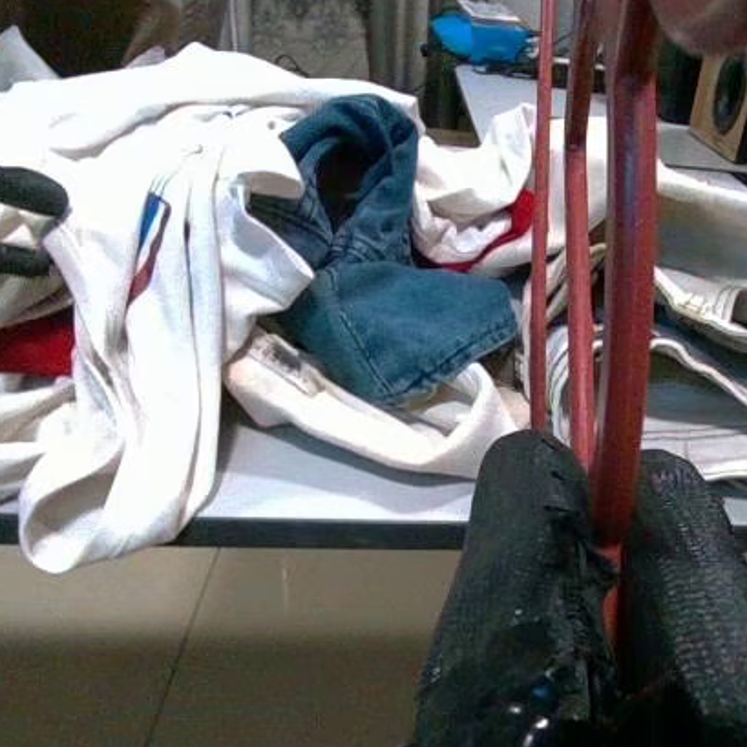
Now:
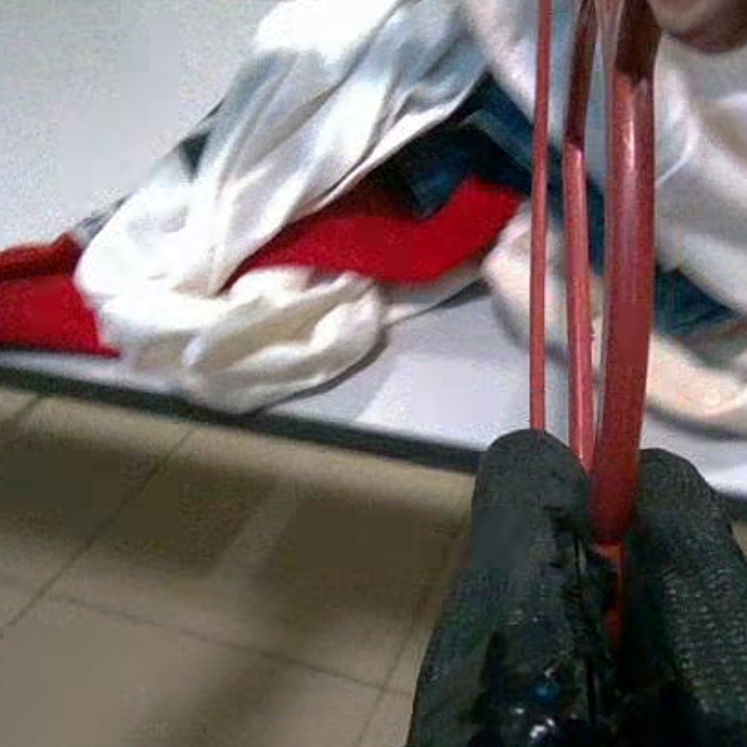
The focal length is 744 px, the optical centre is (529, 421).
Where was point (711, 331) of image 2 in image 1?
[420, 396]
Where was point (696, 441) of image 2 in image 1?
[417, 486]
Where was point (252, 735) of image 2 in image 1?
out of view
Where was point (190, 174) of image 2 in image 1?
out of view
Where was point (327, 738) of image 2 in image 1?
out of view
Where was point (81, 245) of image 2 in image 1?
out of view
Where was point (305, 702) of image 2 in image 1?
out of view
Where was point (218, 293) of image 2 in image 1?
out of view
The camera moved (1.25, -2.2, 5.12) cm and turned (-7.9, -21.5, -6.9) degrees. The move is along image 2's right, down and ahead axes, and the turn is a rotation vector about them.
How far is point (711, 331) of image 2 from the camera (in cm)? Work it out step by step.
Match in image 1: (420, 396)
Lens distortion: small
With the camera's turn undone = (420, 396) rotated by (7.9, 21.5, 6.9) degrees = (714, 294)
Parallax in y = 294 − 331 = -37 px
Pixels from centre = 294 − 421 = -127 px
Depth = (focal length × move down − pixels from centre × move ahead) ÷ parallax = (744 × (-2.2) − (-127) × 5.12) ÷ (-37) = (-1636.8 − (-650.24)) ÷ (-37) = -986.56 ÷ (-37) = 26.7 cm
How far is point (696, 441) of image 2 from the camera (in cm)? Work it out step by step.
Match in image 1: (417, 486)
Lens distortion: small
With the camera's turn undone = (417, 486) rotated by (7.9, 21.5, 6.9) degrees = (699, 386)
Parallax in y = 386 − 441 = -55 px
Pixels from centre = 386 − 421 = -35 px
Depth = (focal length × move down − pixels from centre × move ahead) ÷ parallax = (744 × (-2.2) − (-35) × 5.12) ÷ (-55) = (-1636.8 − (-179.2)) ÷ (-55) = -1457.6 ÷ (-55) = 26.5 cm
